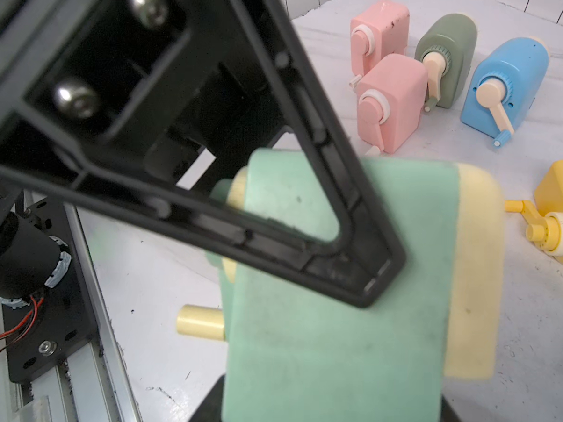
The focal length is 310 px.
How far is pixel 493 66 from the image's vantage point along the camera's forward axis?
294 mm

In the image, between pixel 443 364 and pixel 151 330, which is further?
pixel 151 330

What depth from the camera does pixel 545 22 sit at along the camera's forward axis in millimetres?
443

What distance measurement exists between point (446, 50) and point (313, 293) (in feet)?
1.182

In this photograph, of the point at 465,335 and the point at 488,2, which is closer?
the point at 465,335

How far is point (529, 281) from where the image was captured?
24.9 cm

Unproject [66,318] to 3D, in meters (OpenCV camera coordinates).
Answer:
(-0.192, 0.091, 0.312)

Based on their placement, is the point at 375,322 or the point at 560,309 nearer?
the point at 375,322

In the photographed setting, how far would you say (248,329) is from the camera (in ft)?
0.253

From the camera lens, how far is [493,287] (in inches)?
2.63

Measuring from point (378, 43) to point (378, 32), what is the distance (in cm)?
1.2

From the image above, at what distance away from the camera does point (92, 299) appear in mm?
330

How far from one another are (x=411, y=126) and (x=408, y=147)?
0.075 feet

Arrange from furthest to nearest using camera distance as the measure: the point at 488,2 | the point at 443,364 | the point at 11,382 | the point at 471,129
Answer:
the point at 488,2, the point at 471,129, the point at 11,382, the point at 443,364

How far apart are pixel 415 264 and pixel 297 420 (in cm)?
4.4

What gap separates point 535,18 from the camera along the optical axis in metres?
0.454

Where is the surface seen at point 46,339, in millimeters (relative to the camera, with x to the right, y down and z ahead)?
(-203, 105, 305)

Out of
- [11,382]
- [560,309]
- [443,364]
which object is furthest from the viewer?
[11,382]

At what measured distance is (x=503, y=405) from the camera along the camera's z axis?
0.678 ft

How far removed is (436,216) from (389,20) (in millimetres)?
393

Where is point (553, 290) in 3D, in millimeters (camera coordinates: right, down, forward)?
(232, 63, 240)

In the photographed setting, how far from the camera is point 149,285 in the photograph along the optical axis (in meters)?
0.324

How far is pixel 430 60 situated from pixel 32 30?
0.371m
